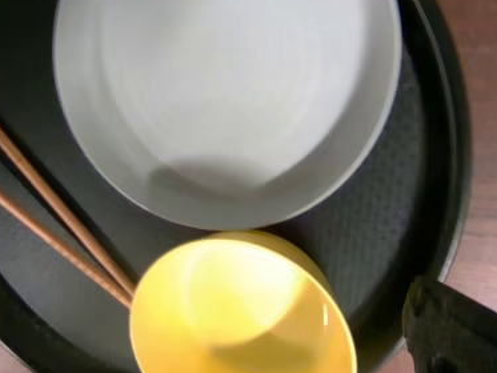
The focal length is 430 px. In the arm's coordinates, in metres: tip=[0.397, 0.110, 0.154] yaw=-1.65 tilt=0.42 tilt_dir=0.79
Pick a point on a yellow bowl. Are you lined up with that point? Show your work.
Yellow bowl: at (237, 317)
Spot straight below the gripper: (288, 157)
Error right in the image: about -0.027 m
Error up in the image: about -0.103 m
Image right, in the arm's axes = (cos(yaw), sin(yaw)) = (cos(-1.65), sin(-1.65)) = (-0.079, -0.997)
Image up, in the arm's axes = (-sin(yaw), cos(yaw)) = (0.997, -0.079)
Move = error right * image right + error up * image up = -0.027 * (-0.079, -0.997) + (-0.103) * (0.997, -0.079) = (-0.101, 0.035) m
Goal = tip + move = (0.397, 0.110) + (-0.101, 0.035) = (0.296, 0.145) m
Distance to move = sqrt((-0.101)^2 + 0.035^2) = 0.107 m
Lined up (within 0.02 m)? 0.107 >= 0.02, so no
